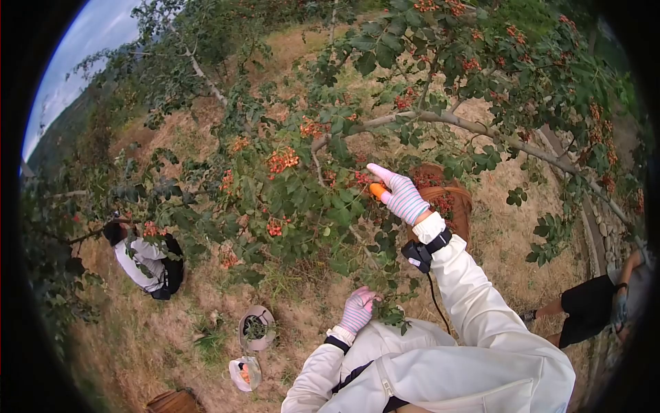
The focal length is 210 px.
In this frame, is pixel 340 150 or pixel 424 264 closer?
pixel 424 264

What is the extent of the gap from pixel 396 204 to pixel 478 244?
1.480 meters

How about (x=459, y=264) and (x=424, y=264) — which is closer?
(x=459, y=264)

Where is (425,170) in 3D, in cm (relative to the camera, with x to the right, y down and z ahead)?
(41.1, -15.7, 96.7)

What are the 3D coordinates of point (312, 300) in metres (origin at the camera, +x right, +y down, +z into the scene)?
(-0.203, 0.696, 1.376)

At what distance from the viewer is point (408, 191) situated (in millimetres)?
391

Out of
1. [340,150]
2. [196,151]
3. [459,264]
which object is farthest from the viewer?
[196,151]

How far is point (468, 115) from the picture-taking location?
8.241 ft

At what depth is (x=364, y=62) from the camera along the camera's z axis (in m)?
0.300

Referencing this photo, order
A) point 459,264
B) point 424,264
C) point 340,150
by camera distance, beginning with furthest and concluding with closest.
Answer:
point 340,150
point 424,264
point 459,264

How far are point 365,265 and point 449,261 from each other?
0.570 ft

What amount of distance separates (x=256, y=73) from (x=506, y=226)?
478.3cm

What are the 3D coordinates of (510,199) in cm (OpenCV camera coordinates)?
(47.8, -1.0, 45.2)

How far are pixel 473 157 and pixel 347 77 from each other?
10.745 ft

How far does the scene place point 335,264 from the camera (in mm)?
426

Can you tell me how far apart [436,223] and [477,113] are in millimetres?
3258

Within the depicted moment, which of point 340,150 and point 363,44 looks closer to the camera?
point 363,44

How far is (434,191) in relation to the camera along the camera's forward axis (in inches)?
27.11

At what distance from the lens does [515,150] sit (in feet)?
1.490

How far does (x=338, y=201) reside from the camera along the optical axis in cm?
46.5

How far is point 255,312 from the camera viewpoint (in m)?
1.267

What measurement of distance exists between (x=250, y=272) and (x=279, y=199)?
196 mm

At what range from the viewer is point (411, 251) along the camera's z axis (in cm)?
37.6
